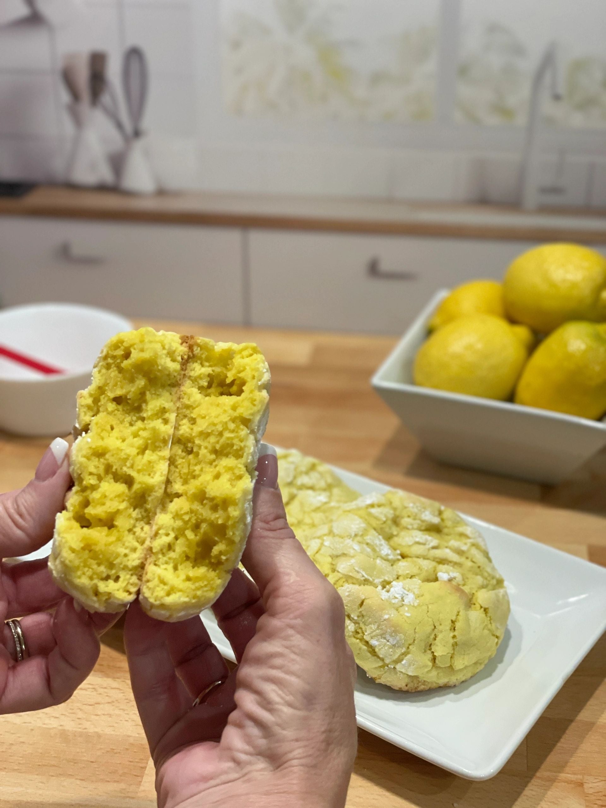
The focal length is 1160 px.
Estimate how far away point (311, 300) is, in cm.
95.3
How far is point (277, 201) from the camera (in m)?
0.955
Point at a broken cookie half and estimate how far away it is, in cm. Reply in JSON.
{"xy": [161, 473], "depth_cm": 48.9}
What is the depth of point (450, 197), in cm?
94.3
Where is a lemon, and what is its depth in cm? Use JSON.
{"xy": [474, 356], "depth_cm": 64.2}
